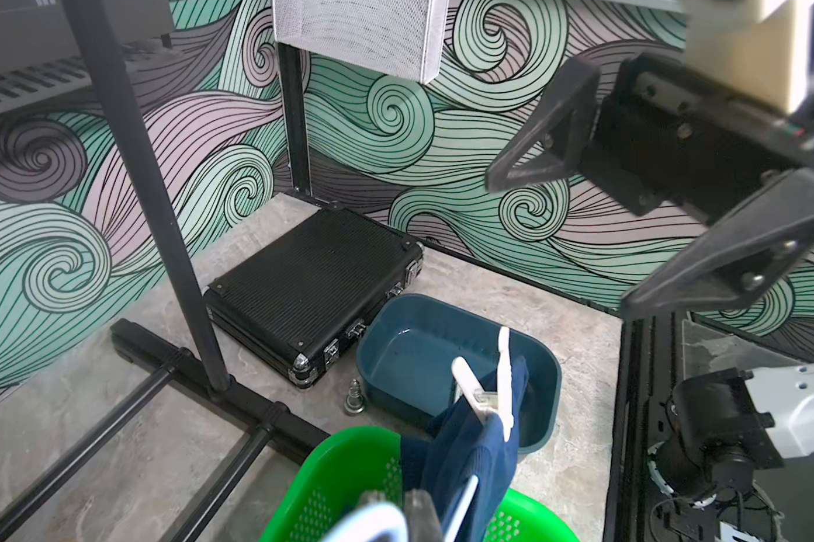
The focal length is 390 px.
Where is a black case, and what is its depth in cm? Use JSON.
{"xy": [300, 299], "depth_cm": 55.4}
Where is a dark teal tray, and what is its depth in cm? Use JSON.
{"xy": [421, 330], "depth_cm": 59.5}
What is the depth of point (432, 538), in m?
0.075
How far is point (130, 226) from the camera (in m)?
0.600
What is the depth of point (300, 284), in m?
0.574
